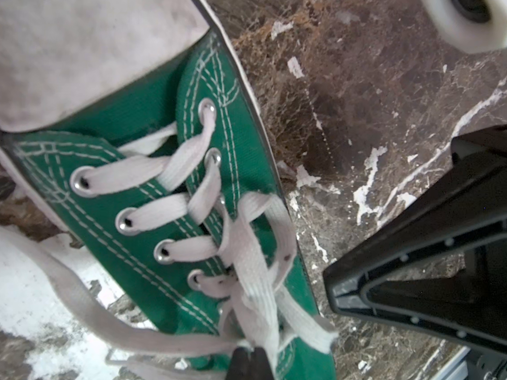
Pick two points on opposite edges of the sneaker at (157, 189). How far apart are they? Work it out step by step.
Physical size: about 11.2 cm
Edges: (10, 240), (270, 151)
Size in pixels = sqrt((270 - 10)^2 + (240 - 151)^2) = 275 px
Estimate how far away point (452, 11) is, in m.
0.098
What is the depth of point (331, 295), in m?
0.122
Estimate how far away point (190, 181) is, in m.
0.106
